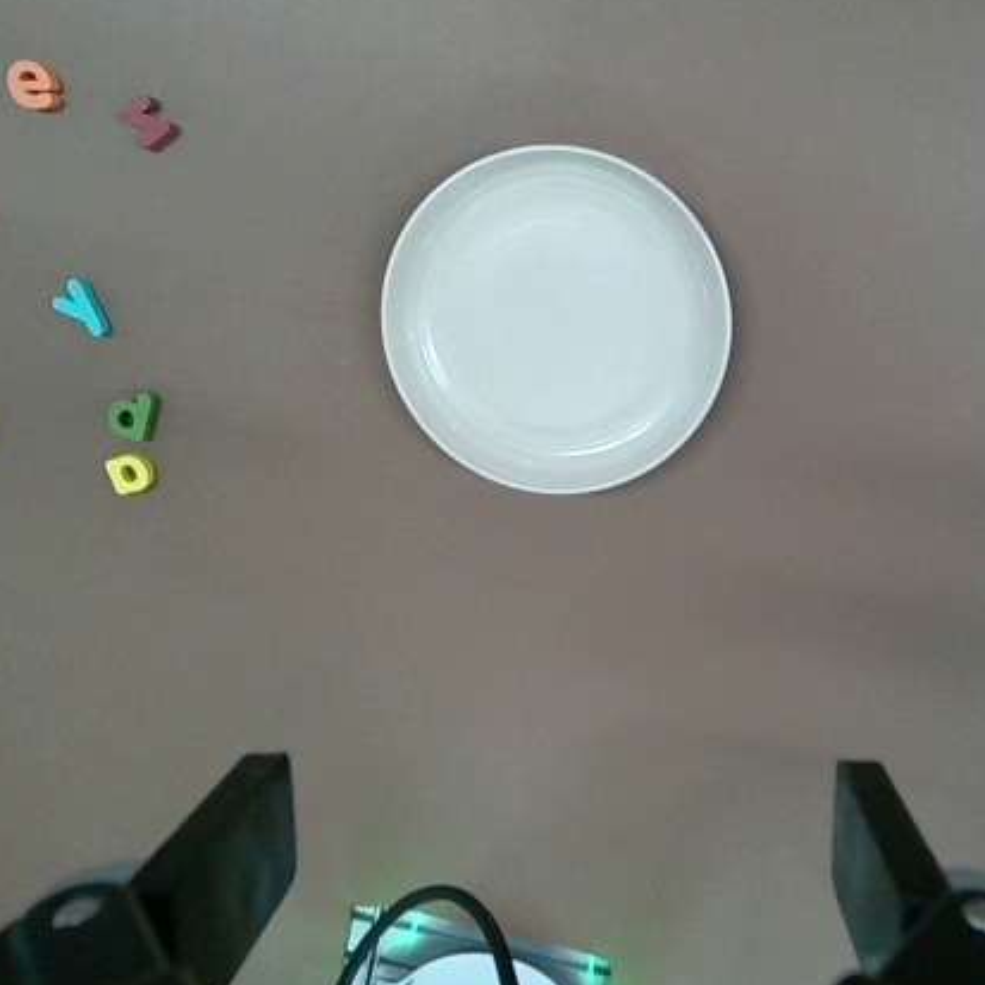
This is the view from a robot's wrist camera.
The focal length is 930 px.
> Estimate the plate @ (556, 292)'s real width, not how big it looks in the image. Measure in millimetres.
199
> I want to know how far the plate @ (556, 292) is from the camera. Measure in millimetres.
539
